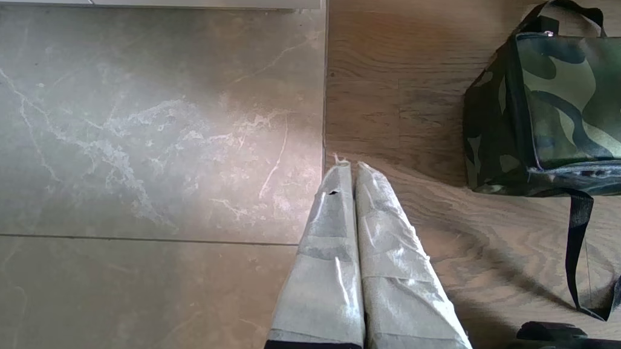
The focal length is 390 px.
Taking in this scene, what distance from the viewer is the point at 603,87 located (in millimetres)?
510

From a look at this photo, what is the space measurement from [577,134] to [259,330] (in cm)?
53.6

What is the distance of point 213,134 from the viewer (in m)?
0.70

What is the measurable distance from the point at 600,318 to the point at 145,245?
76.0 cm

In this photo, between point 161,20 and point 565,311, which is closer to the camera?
point 565,311

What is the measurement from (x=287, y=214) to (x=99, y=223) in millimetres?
320

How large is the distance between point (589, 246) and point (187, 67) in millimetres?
774

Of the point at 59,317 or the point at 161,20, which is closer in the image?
the point at 59,317

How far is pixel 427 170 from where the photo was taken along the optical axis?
68.2cm

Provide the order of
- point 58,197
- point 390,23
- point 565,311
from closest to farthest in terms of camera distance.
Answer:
point 565,311 → point 58,197 → point 390,23

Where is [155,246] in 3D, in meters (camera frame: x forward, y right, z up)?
(0.648, -0.259, -0.121)

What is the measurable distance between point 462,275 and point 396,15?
0.49 metres

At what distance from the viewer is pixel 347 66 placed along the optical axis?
731mm

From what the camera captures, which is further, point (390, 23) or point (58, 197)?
point (390, 23)

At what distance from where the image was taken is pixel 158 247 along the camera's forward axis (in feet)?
2.12

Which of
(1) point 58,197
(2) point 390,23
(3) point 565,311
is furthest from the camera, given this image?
(2) point 390,23

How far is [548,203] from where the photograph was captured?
2.172ft

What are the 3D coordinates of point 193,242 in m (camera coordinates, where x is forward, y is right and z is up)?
(0.648, -0.196, -0.114)

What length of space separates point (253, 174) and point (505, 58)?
16.64 inches

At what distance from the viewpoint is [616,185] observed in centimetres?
52.0

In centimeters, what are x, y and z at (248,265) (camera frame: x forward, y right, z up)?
(63.8, -10.2, -15.2)

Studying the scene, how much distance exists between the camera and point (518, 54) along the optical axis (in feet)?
1.74

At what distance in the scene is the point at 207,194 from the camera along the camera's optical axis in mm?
669
